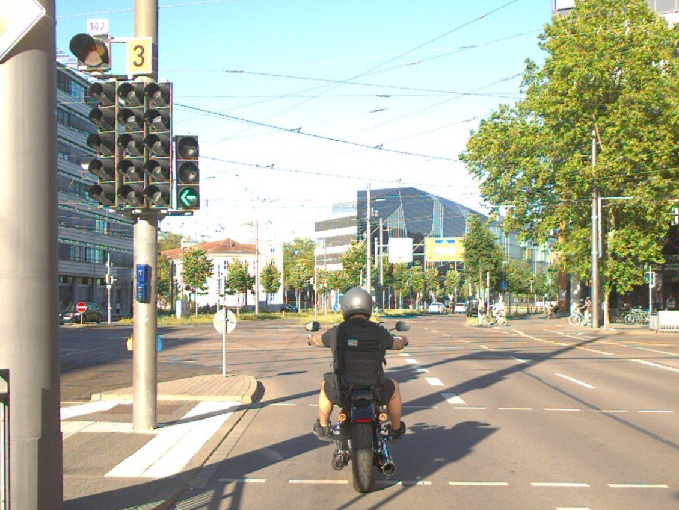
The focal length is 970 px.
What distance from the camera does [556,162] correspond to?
213 feet

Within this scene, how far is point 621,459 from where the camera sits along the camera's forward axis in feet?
31.0

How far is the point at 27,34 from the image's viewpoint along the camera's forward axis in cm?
590

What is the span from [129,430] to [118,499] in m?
3.95

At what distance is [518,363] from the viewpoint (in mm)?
22925

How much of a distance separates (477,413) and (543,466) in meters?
4.30

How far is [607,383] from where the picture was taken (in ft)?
58.9

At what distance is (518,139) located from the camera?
58.9 metres

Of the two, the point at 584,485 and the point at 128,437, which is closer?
the point at 584,485

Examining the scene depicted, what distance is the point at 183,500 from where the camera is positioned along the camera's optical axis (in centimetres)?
729

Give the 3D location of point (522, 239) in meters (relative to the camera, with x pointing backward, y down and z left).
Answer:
(-65.24, -0.96, -12.37)

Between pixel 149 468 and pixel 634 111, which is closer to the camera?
pixel 149 468

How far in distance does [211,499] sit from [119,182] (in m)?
4.48

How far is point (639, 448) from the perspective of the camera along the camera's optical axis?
10.1 meters

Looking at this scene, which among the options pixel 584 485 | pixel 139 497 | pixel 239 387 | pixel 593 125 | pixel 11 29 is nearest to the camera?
pixel 11 29

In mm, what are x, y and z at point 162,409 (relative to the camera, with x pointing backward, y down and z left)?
(-13050, 1972, 2372)

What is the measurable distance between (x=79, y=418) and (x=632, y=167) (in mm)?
52030

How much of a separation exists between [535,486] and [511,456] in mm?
1569

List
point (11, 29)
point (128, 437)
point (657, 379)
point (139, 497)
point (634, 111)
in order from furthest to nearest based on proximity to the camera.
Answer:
1. point (634, 111)
2. point (657, 379)
3. point (128, 437)
4. point (139, 497)
5. point (11, 29)

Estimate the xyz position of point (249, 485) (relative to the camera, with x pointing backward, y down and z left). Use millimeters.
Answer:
(-7953, 1800, 742)

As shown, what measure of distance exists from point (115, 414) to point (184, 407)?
117cm

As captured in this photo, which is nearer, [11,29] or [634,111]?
[11,29]

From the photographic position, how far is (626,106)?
2531 inches
